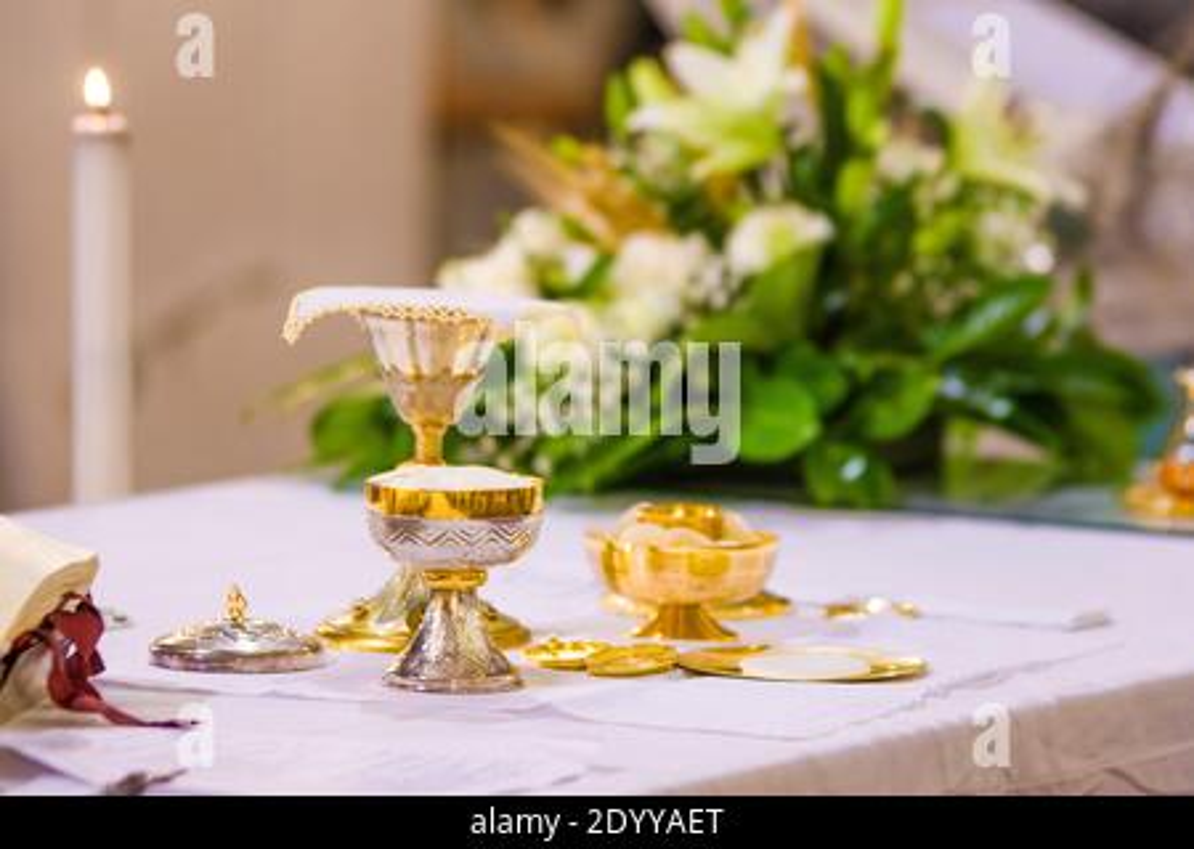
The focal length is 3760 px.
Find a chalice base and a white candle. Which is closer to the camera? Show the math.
Chalice base: pixel (401, 619), depth: about 248.0 cm
White candle: pixel (99, 298), depth: about 285.3 cm
Comparison: 248.0 < 285.3
Closer: chalice base
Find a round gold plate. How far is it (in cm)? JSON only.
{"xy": [741, 651], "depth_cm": 246.2}
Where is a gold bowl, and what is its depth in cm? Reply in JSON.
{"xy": [685, 577], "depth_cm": 252.5}
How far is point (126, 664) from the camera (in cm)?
237.1
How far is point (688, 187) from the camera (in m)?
3.517
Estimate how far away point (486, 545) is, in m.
2.268
